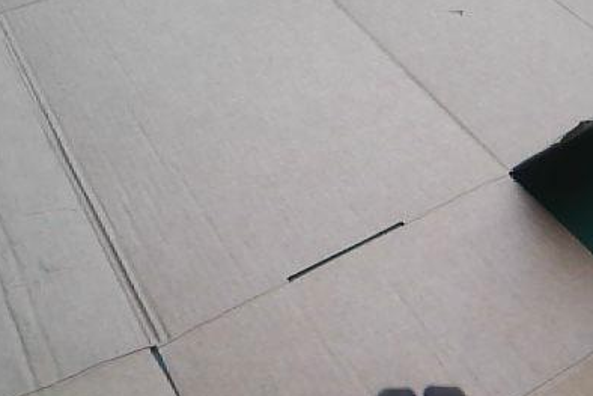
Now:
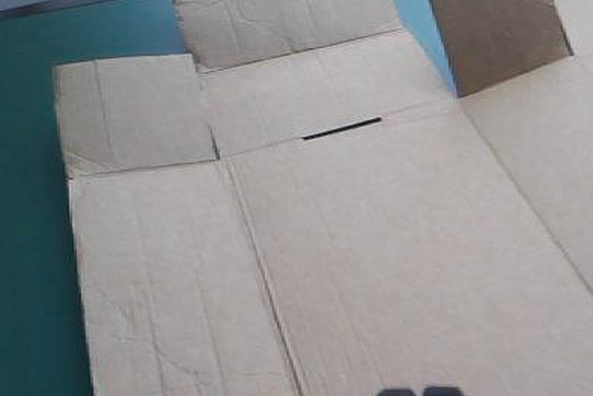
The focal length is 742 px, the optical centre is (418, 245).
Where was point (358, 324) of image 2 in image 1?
[164, 149]
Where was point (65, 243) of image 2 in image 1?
out of view
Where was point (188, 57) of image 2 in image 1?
out of view
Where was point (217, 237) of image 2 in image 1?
out of view
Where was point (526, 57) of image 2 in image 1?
out of view
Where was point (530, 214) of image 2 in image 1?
[349, 24]
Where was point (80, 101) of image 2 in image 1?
out of view
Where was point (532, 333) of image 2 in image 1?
[359, 129]
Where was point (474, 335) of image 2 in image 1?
[296, 139]
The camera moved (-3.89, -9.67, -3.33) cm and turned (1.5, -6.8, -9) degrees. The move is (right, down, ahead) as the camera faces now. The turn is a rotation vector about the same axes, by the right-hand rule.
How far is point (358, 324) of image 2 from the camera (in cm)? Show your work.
Same point in image 1: (164, 149)
Lens distortion: small
With the camera's turn undone = (164, 149) rotated by (-1.5, 6.8, 9) degrees = (275, 141)
Disparity in y = 141 - 324 = -183 px
Pixels from centre = 141 - 245 = -104 px
Depth = (focal length · move down - pixels from centre · move ahead) / disparity = (742 · (-9.67) - (-104) · (-3.33)) / (-183) = (-7175.14 - 346.32) / (-183) = -7521.46 / (-183) = 41.1 cm
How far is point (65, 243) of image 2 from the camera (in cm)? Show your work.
Same point in image 1: out of view, so can't triangulate
Estimated depth ≈ 45.5 cm
